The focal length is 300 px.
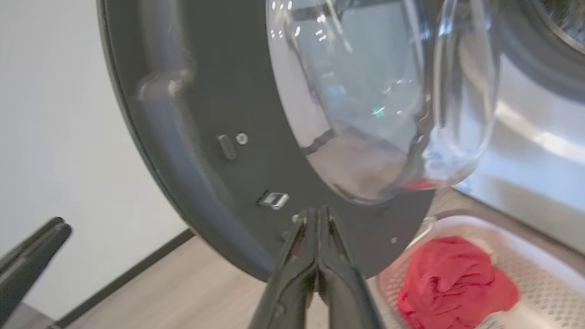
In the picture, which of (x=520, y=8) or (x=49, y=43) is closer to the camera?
(x=520, y=8)

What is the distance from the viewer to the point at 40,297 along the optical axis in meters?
1.130

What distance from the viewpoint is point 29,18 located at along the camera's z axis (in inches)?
32.04

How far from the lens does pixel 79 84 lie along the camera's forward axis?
0.911 metres

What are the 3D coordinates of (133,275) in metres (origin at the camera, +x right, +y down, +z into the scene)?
(-0.587, 0.416, 1.149)

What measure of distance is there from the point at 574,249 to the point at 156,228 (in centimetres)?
120.5

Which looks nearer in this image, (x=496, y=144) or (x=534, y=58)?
(x=534, y=58)

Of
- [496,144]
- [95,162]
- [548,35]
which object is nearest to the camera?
[548,35]

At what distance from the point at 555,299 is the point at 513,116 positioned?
30.2cm

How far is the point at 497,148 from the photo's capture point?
52.8cm

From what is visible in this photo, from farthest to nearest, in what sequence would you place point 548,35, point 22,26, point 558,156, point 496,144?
point 22,26
point 496,144
point 558,156
point 548,35

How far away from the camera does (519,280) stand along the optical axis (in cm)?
46.9

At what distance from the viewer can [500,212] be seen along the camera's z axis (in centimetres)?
63.9

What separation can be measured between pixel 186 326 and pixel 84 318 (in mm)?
570

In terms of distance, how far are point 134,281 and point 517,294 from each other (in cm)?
118.9

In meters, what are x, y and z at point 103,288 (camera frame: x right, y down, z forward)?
(-0.699, 0.461, 1.144)

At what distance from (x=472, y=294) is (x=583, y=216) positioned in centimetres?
22.9

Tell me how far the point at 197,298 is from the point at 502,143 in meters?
0.875

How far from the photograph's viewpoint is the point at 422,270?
1.552 ft

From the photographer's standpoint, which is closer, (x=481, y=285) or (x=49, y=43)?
(x=481, y=285)

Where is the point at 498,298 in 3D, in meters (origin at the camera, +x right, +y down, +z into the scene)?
(0.332, 0.217, 0.452)

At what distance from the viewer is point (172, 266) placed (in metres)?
1.090

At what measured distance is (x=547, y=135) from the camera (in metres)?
0.419
